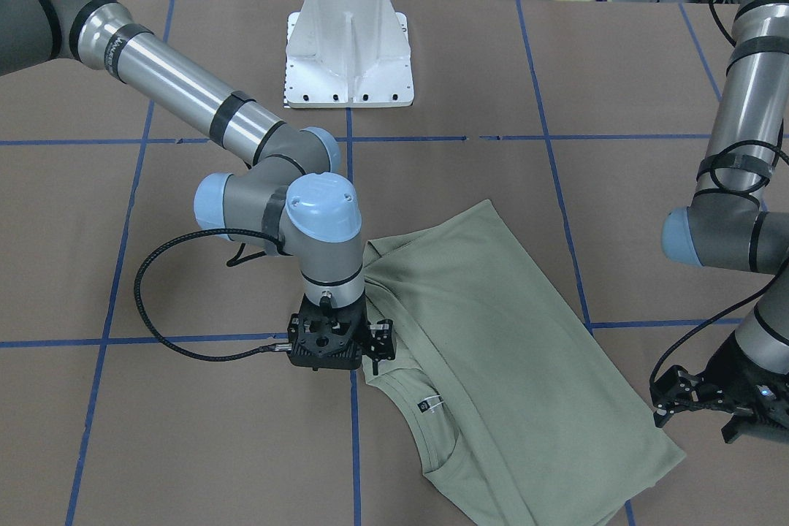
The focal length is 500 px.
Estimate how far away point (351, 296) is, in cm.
60.0
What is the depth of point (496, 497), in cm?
73.1
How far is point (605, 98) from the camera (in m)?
1.072
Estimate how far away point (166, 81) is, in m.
0.647
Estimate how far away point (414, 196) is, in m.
0.951
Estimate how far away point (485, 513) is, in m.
0.726
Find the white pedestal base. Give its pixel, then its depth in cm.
(340, 52), 98.4 cm
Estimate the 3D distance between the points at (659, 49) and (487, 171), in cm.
54.1
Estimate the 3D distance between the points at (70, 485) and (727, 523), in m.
0.957
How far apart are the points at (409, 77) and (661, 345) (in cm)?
70.9
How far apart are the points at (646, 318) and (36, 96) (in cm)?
123.8
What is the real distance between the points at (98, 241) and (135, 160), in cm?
17.9
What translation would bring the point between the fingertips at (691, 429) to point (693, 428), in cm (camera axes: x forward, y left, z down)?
11.6, -7.3, 3.6
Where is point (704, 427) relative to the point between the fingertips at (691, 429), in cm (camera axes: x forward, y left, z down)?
11.7, -9.1, 3.4
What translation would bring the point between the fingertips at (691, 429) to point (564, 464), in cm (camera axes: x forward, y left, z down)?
7.5, 14.4, 7.6
